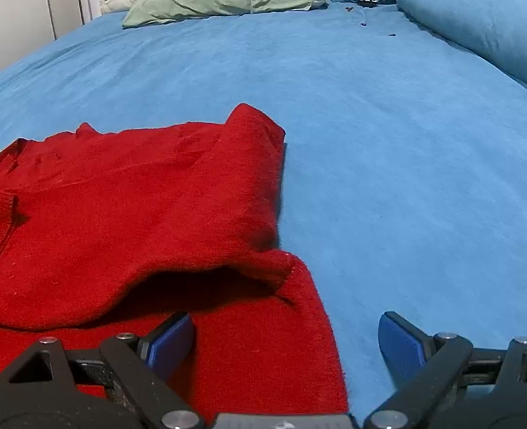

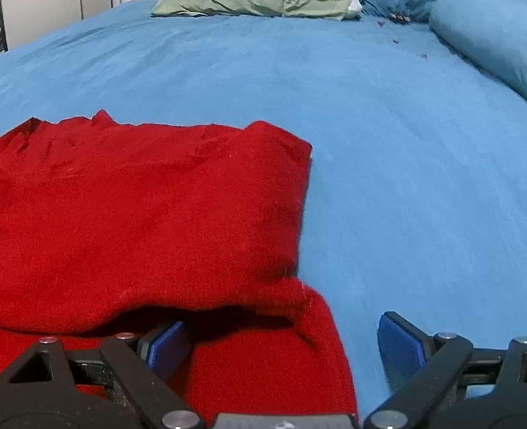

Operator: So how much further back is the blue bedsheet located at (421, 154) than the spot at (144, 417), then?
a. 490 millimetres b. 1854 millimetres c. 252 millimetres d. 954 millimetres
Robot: c.
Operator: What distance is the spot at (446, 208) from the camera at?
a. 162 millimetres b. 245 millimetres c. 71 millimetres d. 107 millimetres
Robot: b.
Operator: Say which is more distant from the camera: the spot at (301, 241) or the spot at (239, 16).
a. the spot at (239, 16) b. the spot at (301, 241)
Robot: a.
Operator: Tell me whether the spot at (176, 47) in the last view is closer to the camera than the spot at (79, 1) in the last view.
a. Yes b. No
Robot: a.
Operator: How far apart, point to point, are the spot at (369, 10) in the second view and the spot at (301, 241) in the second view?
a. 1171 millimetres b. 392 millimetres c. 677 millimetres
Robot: a.
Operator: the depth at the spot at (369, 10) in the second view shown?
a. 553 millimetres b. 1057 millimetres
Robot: b.
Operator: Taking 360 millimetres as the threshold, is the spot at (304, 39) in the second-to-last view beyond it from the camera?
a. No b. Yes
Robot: b.
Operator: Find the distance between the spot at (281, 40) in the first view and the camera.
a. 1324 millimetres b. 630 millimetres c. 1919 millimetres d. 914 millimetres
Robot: b.
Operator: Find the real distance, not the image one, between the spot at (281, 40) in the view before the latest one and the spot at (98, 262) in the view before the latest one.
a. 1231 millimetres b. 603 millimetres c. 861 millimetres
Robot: b.
